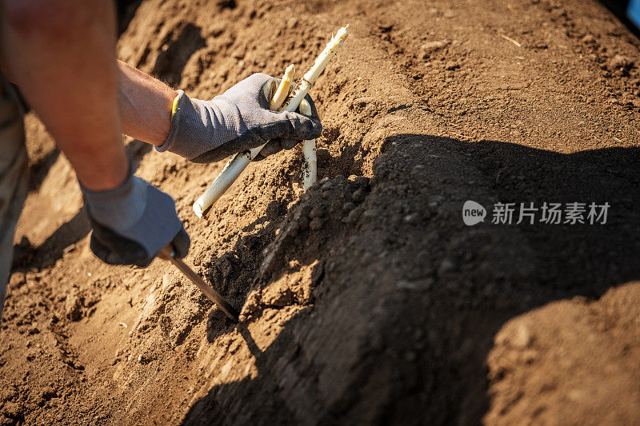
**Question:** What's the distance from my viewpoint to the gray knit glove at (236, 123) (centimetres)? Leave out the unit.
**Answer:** 57.8

